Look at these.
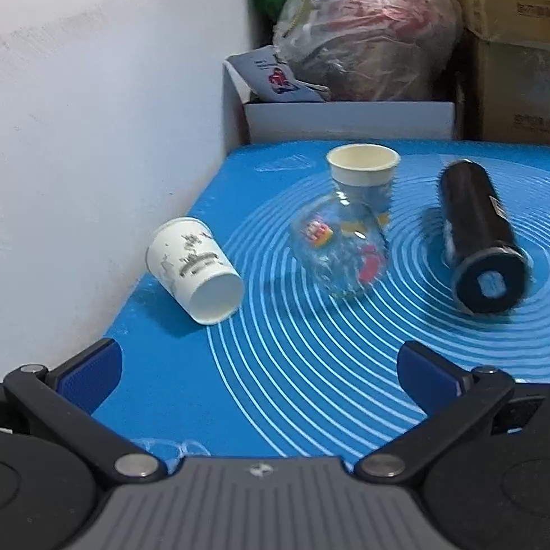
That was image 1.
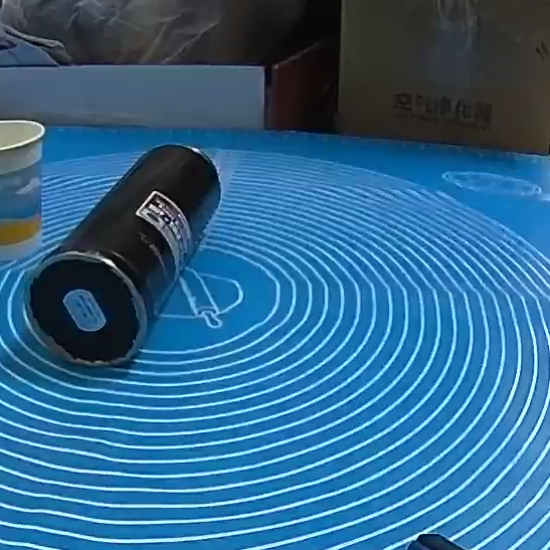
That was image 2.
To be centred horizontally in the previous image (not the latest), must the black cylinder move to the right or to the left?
left

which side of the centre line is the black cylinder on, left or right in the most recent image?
left

